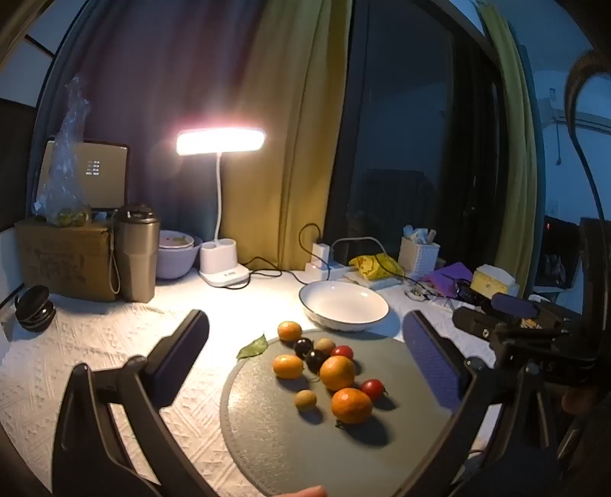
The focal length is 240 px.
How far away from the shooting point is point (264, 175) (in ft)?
1.676

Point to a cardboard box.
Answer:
(65, 256)

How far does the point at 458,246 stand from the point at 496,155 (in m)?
0.537

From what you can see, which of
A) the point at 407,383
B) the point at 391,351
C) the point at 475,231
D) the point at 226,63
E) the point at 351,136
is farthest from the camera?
the point at 475,231

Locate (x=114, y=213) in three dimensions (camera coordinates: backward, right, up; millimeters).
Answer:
(-292, -313, 56)

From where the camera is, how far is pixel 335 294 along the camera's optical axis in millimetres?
501

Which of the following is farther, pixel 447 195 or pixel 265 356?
pixel 447 195

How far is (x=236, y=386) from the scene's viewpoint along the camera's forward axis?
0.757 ft

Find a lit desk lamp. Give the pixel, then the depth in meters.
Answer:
(220, 142), 0.349 meters

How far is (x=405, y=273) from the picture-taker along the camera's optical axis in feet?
2.050

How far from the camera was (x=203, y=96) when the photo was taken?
42.9 cm

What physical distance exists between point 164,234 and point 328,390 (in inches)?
19.25

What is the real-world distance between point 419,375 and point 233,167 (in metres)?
0.540

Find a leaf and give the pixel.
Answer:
(253, 347)

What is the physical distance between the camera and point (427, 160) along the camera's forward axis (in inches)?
34.25

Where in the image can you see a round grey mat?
(306, 451)

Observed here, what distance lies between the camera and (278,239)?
1.979 feet

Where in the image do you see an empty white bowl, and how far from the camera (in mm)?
(344, 306), 465 mm

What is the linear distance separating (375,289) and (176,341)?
1.792 feet

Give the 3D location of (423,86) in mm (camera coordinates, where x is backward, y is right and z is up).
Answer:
(-750, 526, 709)

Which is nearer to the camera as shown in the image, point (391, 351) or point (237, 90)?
point (391, 351)

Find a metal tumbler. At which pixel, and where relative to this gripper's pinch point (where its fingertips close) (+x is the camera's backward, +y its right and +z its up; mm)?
[136, 252], offset (-177, -270, 26)

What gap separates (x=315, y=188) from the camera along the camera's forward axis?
0.563 meters
